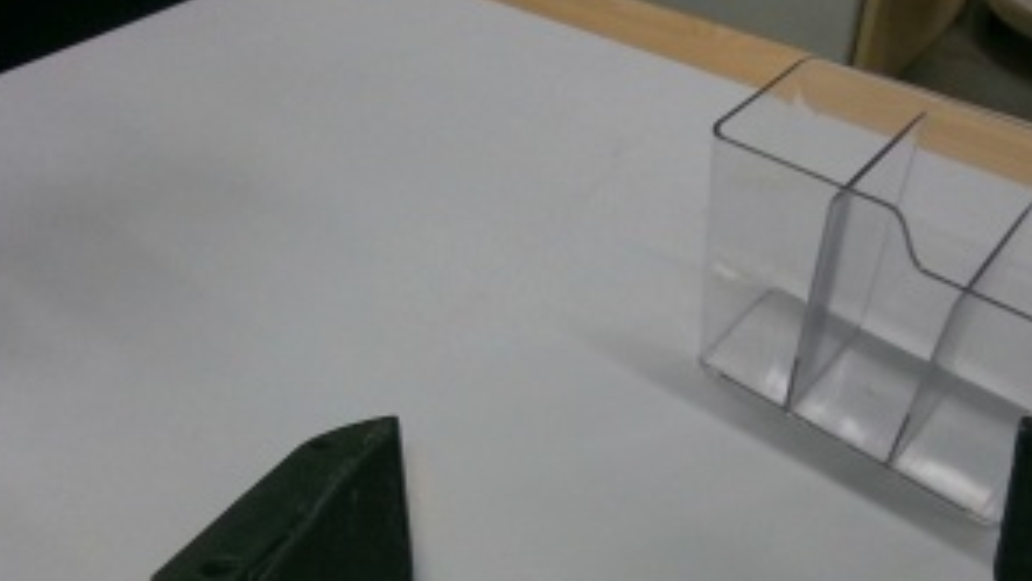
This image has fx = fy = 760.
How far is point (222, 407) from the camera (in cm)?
28.9
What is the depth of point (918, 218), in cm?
25.3
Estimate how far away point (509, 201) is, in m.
0.369
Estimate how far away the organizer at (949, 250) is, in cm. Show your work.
Real size ≈ 11.5 cm
Edges: (822, 433), (995, 117)
Apparent size = √((995 − 822)² + (433 − 117)²) = 360 px
Depth = focal length × real size ÷ apparent size = 760 × 11.5 ÷ 360 = 24.3 cm
